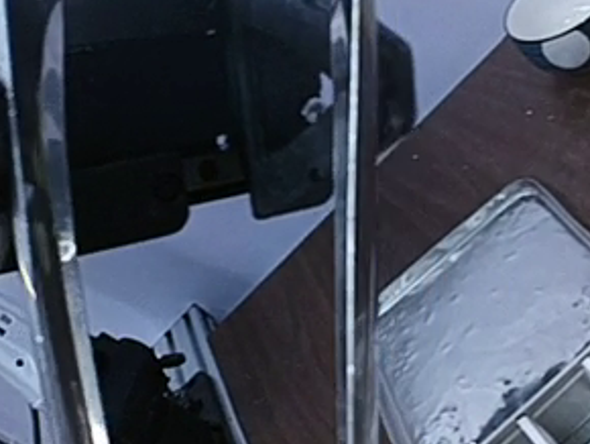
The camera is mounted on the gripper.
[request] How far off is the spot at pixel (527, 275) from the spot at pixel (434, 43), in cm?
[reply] 35.5 cm
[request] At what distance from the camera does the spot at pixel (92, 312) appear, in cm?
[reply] 74.6 cm
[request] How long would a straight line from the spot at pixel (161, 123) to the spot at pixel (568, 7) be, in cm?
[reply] 48.8 cm
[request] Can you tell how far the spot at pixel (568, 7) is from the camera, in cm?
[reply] 54.3 cm
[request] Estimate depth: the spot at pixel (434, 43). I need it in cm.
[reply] 72.7 cm
